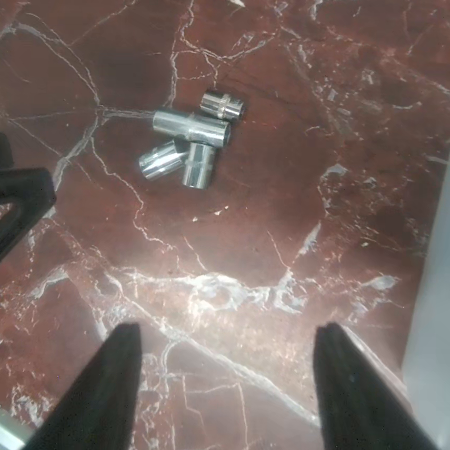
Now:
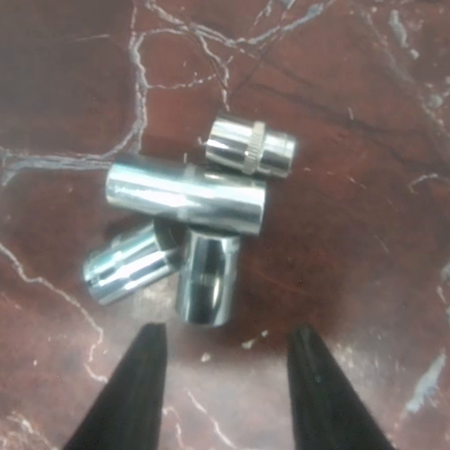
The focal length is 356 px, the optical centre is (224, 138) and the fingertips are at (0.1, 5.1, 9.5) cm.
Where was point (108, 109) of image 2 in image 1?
[157, 88]
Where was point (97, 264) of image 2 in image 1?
[145, 158]
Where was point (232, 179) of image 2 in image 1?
[211, 119]
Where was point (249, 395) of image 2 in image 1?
[216, 241]
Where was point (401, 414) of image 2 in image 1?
[296, 255]
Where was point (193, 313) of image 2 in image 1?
[190, 181]
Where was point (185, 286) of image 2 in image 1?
[187, 169]
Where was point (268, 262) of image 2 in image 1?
[230, 169]
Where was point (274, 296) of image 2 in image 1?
[232, 187]
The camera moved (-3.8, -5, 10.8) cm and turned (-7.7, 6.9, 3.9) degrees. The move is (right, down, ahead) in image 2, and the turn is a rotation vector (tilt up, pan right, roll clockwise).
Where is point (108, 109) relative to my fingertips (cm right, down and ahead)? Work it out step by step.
In image 1: (157, 88)
Lens distortion: small, but non-square pixels can throw off triangulation
Depth by eye: about 12.3 cm
Right of the camera = (x - centre x) * depth / focal length = (108 - 224) * 12.3 / 356 = -4.0 cm
Down from the camera = (y - centre y) * depth / focal length = (109 - 138) * 12.3 / 356 = -1.0 cm
From the fingertips = (right, down, depth) - fingertips = (-4.0, -1.0, 12.3) - (0.1, 5.1, 9.5) = (-4.1, -6.1, 2.8) cm
Would closing now pinch that exact spot? no
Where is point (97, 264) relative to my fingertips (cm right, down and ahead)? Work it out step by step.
In image 1: (145, 158)
Lens distortion: small
Without the rotation = (145, 158) rotated by (7.7, -6.9, -3.9) degrees = (98, 117)
Disparity in y = 117 - 264 = -147 px
Pixels from centre = 117 - 138 = -21 px
Depth = (focal length * move down - pixels from centre * move ahead) / disparity = (356 * (-5) - (-21) * 10.8) / (-147) = (-1780 - (-226.8)) / (-147) = -1553.2 / (-147) = 10.6 cm
Right of the camera: about -3.7 cm
Down from the camera: about 3.5 cm
From the fingertips = (right, down, depth) - fingertips = (-3.7, 3.5, 10.6) - (0.1, 5.1, 9.5) = (-3.8, -1.6, 1.1) cm
Would closing now pinch that exact spot? no
